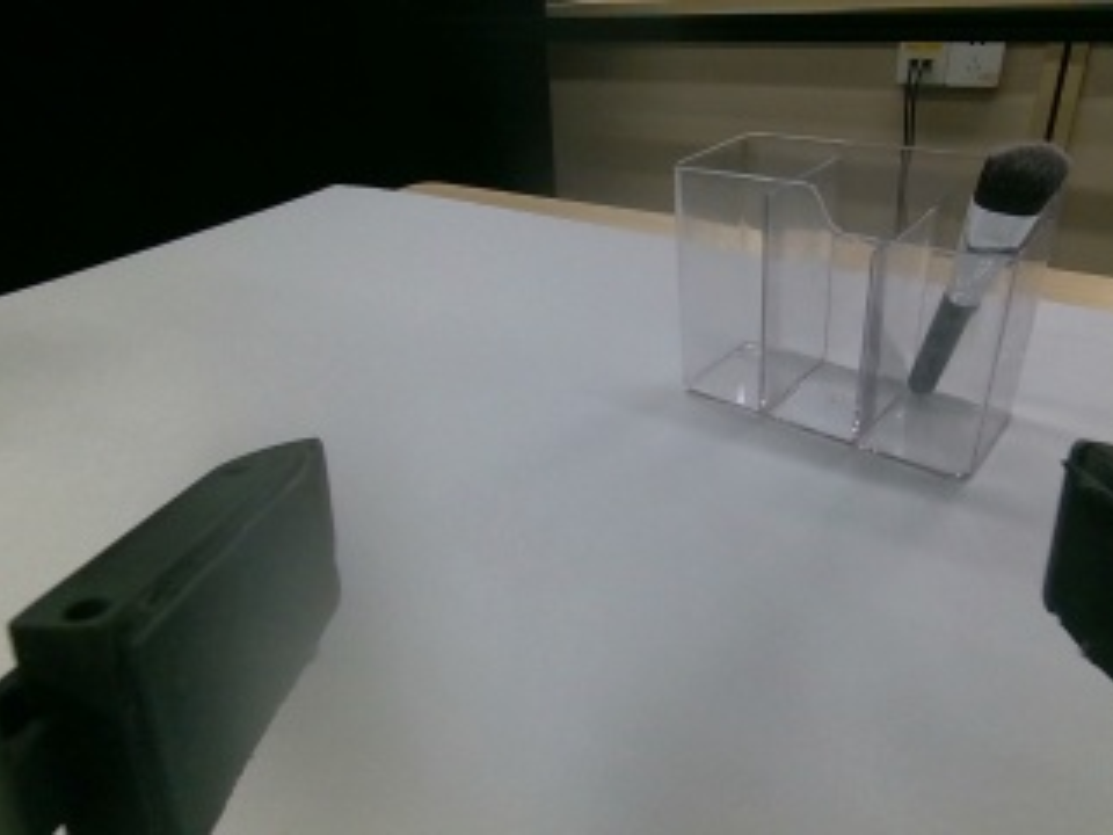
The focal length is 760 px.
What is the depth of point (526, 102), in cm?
138.6
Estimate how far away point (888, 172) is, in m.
0.29
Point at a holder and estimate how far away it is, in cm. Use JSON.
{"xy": [819, 217], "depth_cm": 25.7}
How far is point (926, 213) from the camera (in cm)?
28.4
